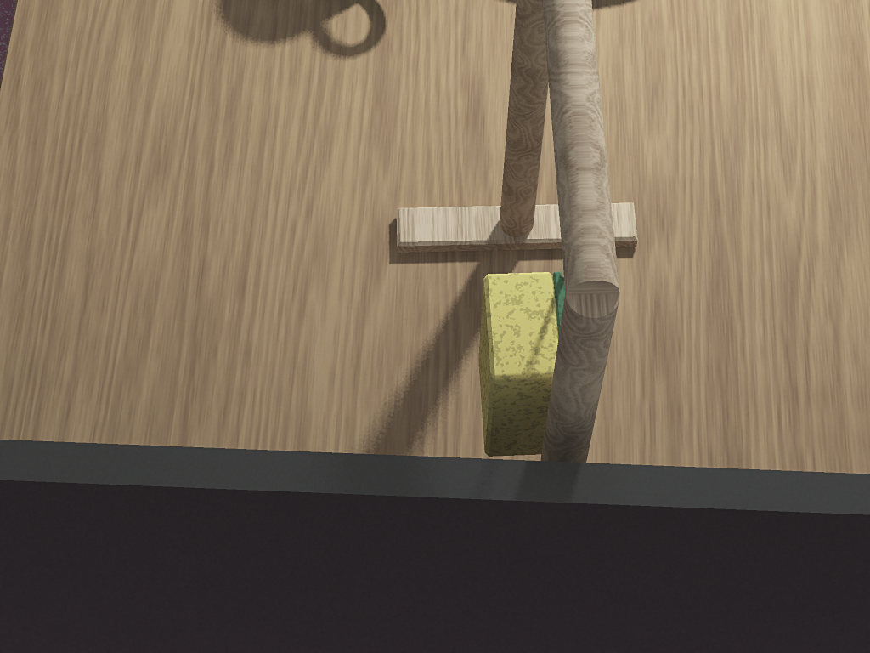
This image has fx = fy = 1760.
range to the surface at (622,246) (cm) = 117.4
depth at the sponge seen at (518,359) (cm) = 83.6
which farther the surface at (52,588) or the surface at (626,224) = surface at (626,224)
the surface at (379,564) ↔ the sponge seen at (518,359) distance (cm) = 12.3
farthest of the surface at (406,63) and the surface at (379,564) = surface at (406,63)
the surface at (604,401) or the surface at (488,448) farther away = surface at (604,401)
